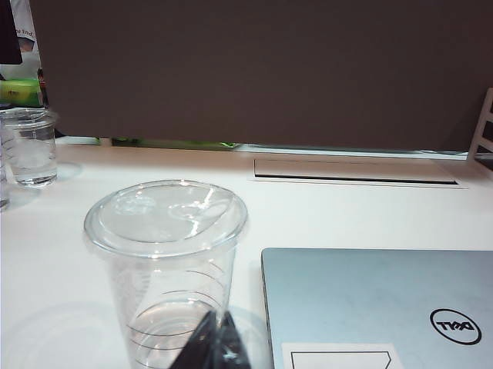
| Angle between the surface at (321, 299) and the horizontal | 1 degree |
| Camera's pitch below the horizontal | 25 degrees |
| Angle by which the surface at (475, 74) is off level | 88 degrees |
